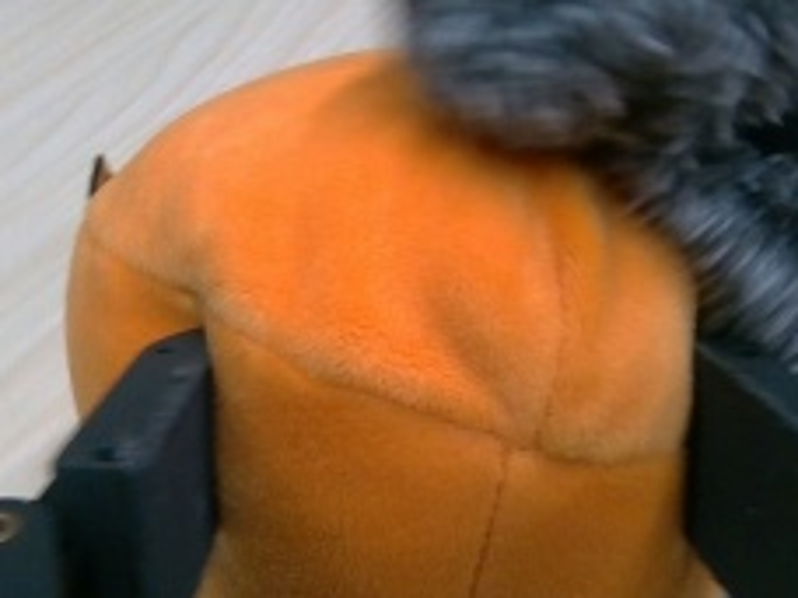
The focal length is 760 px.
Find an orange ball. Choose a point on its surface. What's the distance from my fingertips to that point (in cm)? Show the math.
Where the fingertips would meet: at (442, 379), depth ≈ 11.4 cm
Orange ball: at (407, 417), depth ≈ 7.6 cm
Ahead = object depth − fingertip depth = 7.6 − 11.4 = -3.8 cm
Right of the fingertips ≈ -0.7 cm
Down from the fingertips ≈ 0.1 cm
Straight-line distance = √(ahead² + right² + down²) = √((-3.8)² + (-0.7)² + 0.1²) = 3.9 cm
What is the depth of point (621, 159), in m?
0.092
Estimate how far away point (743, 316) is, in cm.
8.7
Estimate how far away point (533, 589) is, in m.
0.081
